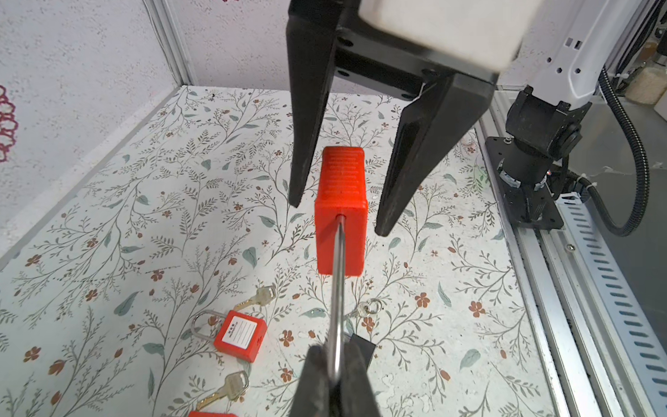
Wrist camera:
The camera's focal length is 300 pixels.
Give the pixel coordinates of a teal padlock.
I don't see a teal padlock.

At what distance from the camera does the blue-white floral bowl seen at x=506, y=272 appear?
I don't see any blue-white floral bowl in this image.

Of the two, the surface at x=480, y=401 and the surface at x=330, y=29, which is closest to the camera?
The surface at x=330, y=29

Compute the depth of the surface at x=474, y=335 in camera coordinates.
354 mm

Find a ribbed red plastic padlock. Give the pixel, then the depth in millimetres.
x=340, y=201, 118 mm

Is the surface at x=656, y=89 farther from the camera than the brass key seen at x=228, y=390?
Yes

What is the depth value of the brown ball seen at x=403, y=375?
There isn't a brown ball in this view.

